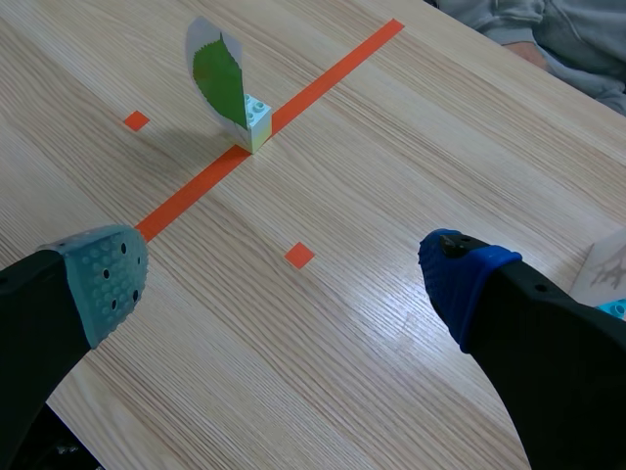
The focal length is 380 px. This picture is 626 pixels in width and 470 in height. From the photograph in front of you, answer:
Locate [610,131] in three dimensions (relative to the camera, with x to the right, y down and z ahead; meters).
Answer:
(0.340, -0.118, 0.438)

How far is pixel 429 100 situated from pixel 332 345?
0.969 ft

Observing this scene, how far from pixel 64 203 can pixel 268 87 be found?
23.2cm

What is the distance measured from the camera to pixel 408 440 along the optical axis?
0.927 ft

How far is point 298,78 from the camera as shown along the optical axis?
0.429 m

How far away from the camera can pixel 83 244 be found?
0.092 meters

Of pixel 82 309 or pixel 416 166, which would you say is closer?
pixel 82 309

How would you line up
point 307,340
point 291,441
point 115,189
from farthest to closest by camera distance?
point 115,189 > point 307,340 > point 291,441

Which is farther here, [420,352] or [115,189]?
[115,189]

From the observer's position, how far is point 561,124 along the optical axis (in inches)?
17.18

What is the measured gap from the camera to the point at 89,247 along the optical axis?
0.306 ft

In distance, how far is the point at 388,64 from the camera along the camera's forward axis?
1.485 feet

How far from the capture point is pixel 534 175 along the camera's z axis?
401 millimetres

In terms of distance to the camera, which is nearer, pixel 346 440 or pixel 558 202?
pixel 346 440

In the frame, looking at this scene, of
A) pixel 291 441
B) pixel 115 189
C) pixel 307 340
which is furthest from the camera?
pixel 115 189

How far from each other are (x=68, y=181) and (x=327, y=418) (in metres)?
0.306

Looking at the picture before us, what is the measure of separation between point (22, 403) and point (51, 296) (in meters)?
0.022

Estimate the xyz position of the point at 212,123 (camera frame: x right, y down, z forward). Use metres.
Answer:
(-0.108, -0.112, 0.390)

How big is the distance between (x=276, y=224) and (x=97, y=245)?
25.4 centimetres

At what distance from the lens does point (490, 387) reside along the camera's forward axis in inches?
12.00

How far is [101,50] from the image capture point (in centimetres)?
41.9

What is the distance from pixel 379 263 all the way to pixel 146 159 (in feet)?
0.790

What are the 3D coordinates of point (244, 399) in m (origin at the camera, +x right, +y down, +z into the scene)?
(-0.055, 0.124, 0.284)
